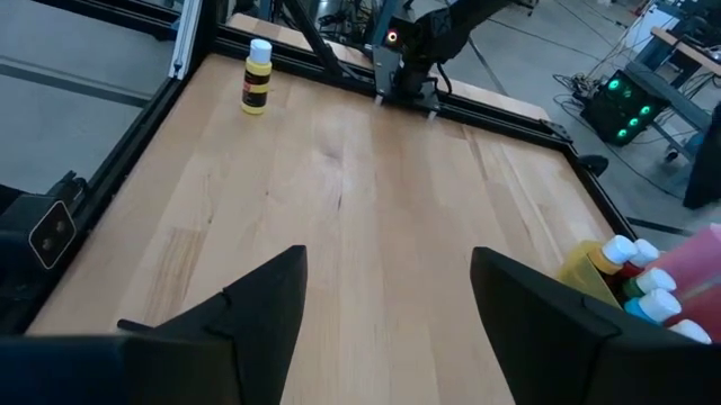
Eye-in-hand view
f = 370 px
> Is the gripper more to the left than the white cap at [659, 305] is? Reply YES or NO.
YES
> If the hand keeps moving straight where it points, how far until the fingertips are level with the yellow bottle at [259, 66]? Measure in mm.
About 415 mm, forward only.
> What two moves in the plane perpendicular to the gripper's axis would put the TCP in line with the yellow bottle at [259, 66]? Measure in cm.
Move 14 cm left and 5 cm up.
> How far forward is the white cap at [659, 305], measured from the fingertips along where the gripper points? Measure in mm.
Estimated 207 mm.
